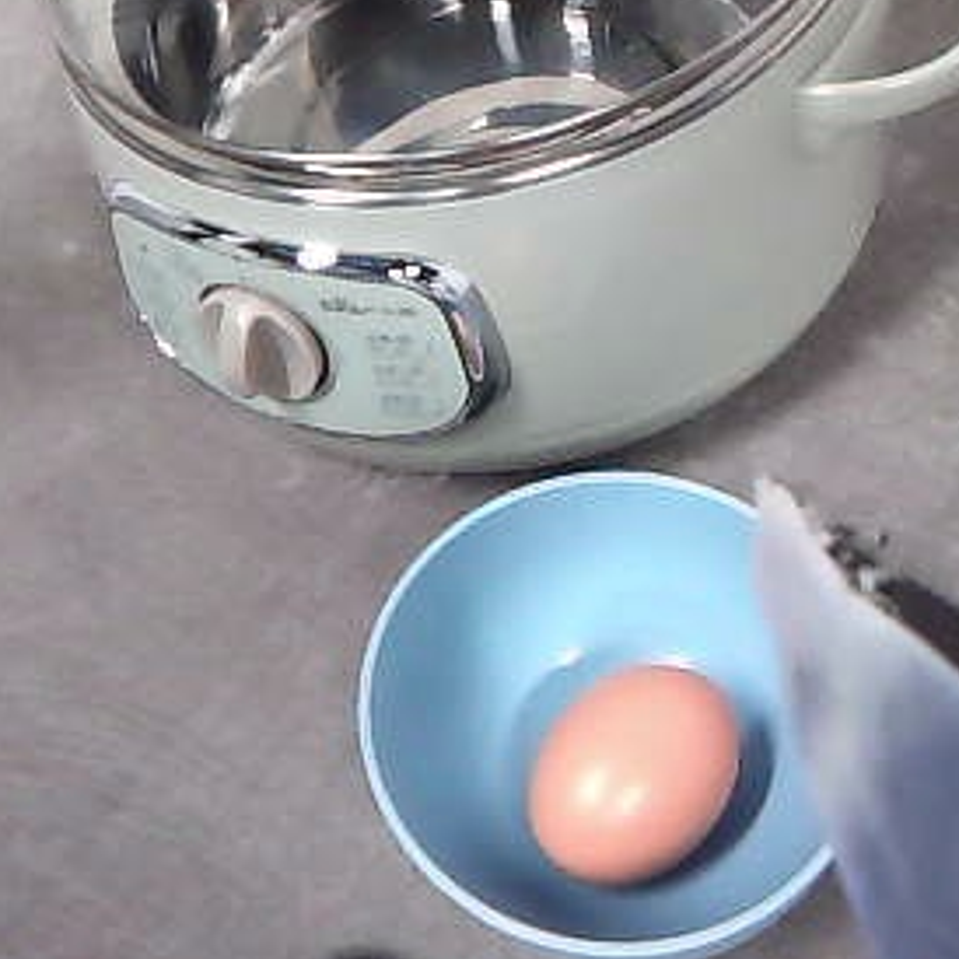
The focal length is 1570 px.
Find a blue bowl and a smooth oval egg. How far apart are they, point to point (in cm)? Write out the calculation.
Blue bowl: at (575, 579), depth ≈ 41.6 cm
Smooth oval egg: at (631, 789), depth ≈ 37.0 cm
Offset across the image ≈ 4.0 cm
Depth offset = 41.6 - 37.0 = 4.6 cm
Distance = √(offset across the image² + depth offset²) = √(4.0² + 4.6²) = 6.1 cm
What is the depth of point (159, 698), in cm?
45.5
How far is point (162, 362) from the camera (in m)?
0.54
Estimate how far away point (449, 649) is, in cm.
40.6
